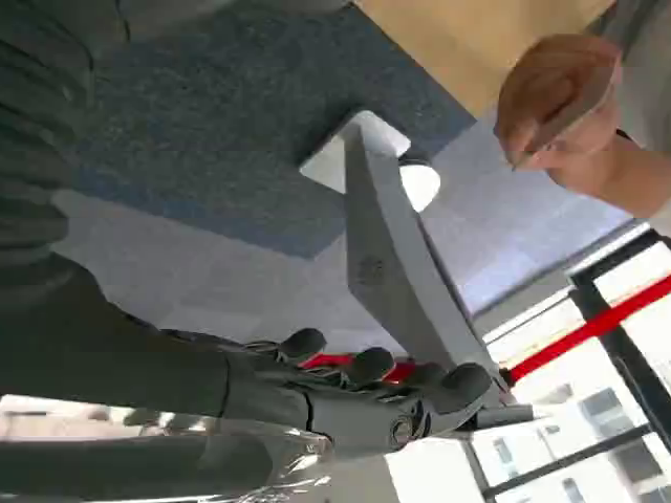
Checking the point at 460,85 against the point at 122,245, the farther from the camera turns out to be the point at 122,245.
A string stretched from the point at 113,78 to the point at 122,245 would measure 64.6 centimetres.
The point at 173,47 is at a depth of 109.0 centimetres.
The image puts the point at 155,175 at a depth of 139.2 centimetres.
